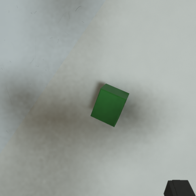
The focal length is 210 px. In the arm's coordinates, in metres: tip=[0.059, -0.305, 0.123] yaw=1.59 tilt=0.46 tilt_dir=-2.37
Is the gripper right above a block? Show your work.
Block: pixel (109, 104)
Going straight down, the gripper lands at: (114, 111)
Error right in the image ~ -0.005 m
Error up in the image ~ 0.006 m
Image right, in the arm's axes = (cos(yaw), sin(yaw)) = (cos(1.59), sin(1.59)) = (-0.019, 1.000)
Image up, in the arm's axes = (-sin(yaw), cos(yaw)) = (-1.000, -0.019)
Move = error right * image right + error up * image up = -0.005 * (-0.019, 1.000) + 0.006 * (-1.000, -0.019) = (-0.006, -0.005) m
Goal = tip + move = (0.059, -0.305) + (-0.006, -0.005) = (0.053, -0.310) m
Length of the move = sqrt((-0.006)**2 + (-0.005)**2) = 0.008 m
Lined up (within 0.02 m)? 0.008 < 0.02, so yes
